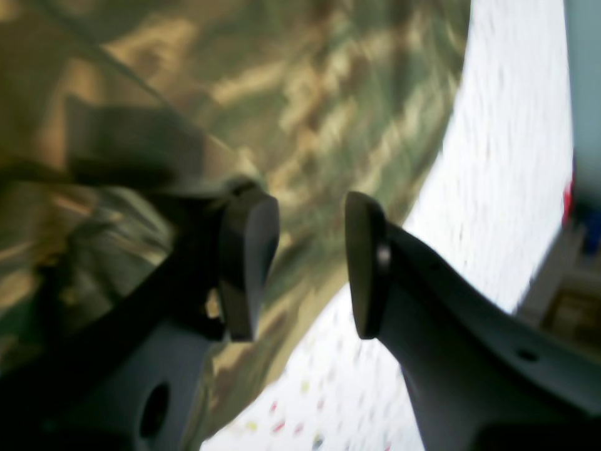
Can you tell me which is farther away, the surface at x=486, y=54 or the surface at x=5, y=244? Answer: Of the surface at x=486, y=54 and the surface at x=5, y=244, the one farther from the camera is the surface at x=486, y=54.
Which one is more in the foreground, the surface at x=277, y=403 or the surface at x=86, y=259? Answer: Of the surface at x=277, y=403 and the surface at x=86, y=259, nearest the camera position is the surface at x=86, y=259.
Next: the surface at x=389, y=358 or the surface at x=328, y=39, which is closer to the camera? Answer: Of the surface at x=328, y=39 and the surface at x=389, y=358, the one nearer the lens is the surface at x=328, y=39.
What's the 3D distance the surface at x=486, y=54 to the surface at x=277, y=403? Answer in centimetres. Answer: The distance from the surface at x=486, y=54 to the surface at x=277, y=403 is 39.8 centimetres.
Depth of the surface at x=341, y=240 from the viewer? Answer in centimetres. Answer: The depth at the surface at x=341, y=240 is 26.7 centimetres.
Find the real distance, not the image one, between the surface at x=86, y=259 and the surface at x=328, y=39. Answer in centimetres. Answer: In the real scene, the surface at x=86, y=259 and the surface at x=328, y=39 are separated by 20.1 centimetres, point to point.
